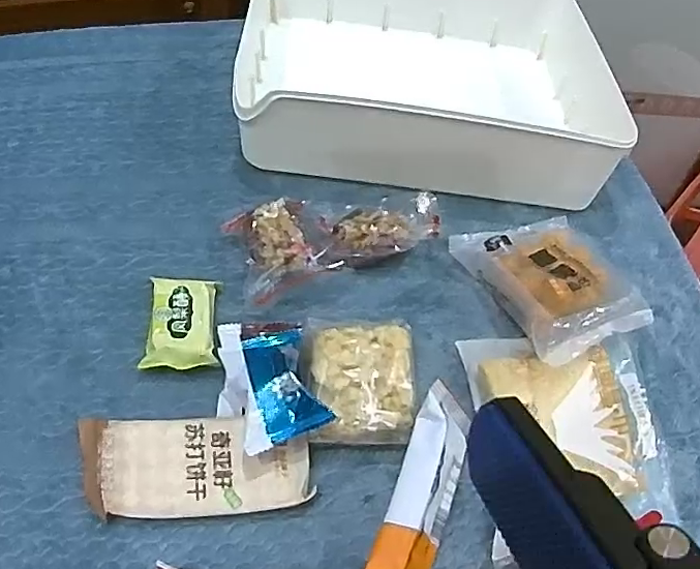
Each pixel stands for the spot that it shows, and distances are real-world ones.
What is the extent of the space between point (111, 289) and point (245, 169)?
0.479ft

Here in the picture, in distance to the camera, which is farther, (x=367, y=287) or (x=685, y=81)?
(x=685, y=81)

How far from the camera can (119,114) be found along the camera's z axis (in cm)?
50.2

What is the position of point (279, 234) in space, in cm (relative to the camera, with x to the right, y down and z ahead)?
(-4.6, -3.3, 41.7)

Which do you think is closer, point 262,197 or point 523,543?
point 523,543

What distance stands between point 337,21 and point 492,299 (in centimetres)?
34.6

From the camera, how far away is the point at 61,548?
301mm

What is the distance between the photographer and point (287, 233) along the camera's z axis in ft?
1.372

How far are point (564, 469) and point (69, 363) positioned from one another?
0.342 m

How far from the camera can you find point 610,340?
1.338ft

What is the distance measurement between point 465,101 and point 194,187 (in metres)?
0.271

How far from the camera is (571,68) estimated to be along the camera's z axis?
22.16 inches

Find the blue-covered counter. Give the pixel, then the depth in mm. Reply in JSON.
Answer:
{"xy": [14, 226], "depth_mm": 418}

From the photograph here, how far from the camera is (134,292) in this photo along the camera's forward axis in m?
0.405

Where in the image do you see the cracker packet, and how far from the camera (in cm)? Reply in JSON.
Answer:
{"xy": [195, 469], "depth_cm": 33.1}

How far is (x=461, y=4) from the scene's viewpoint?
1.964 feet

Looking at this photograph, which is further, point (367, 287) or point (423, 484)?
point (367, 287)

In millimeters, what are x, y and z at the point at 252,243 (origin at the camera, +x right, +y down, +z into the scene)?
(-65, -27, 421)

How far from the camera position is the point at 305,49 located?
1.942ft
